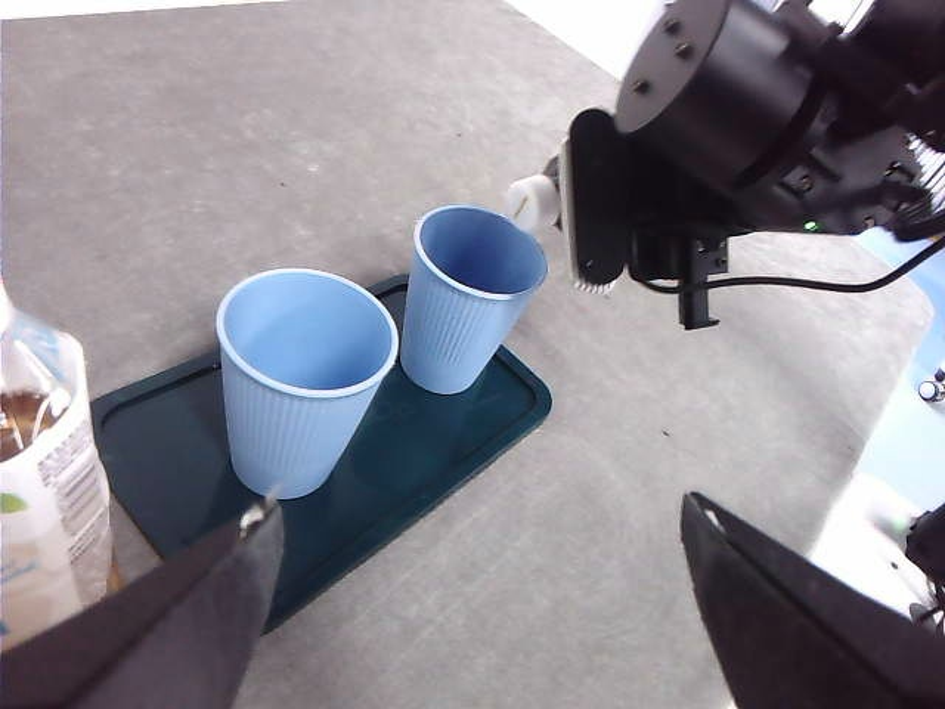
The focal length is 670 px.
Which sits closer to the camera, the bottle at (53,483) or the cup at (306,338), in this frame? The bottle
